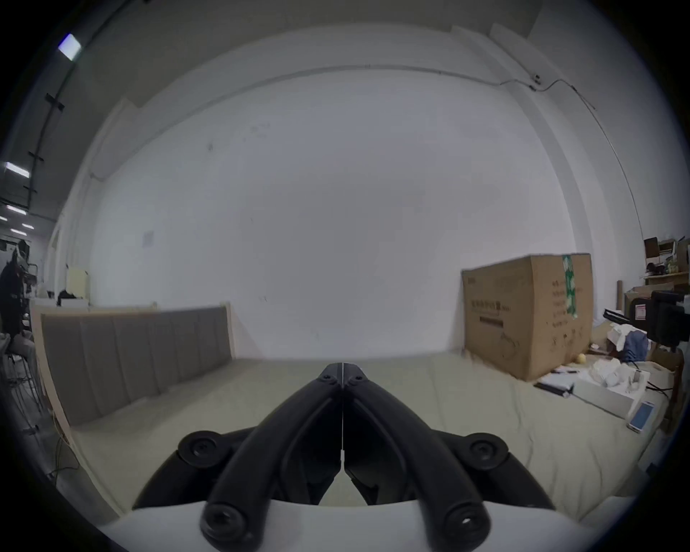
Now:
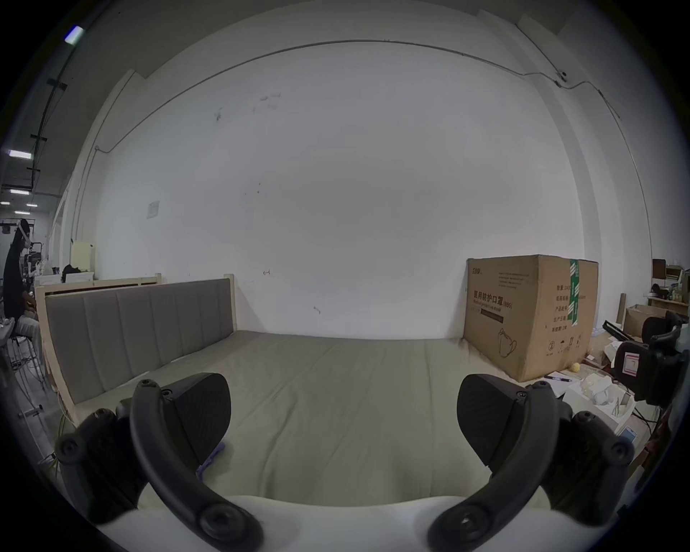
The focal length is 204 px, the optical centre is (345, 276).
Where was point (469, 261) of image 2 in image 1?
[463, 272]
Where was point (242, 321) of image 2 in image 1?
[239, 348]
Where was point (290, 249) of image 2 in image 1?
[285, 275]
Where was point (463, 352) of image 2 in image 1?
[466, 362]
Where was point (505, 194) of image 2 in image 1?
[491, 202]
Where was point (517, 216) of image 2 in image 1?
[505, 222]
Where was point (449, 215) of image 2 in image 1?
[439, 229]
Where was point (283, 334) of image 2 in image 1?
[282, 360]
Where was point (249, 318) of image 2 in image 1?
[247, 346]
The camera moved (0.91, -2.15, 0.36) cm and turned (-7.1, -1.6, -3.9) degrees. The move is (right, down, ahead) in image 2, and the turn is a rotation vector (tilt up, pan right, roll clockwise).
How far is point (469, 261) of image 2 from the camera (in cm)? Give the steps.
In image 1: (463, 272)
Lens distortion: too large to triangulate
Estimated depth ≈ 110.4 cm
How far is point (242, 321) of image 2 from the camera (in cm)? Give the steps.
In image 1: (239, 348)
Lens distortion: too large to triangulate
Estimated depth ≈ 127.4 cm
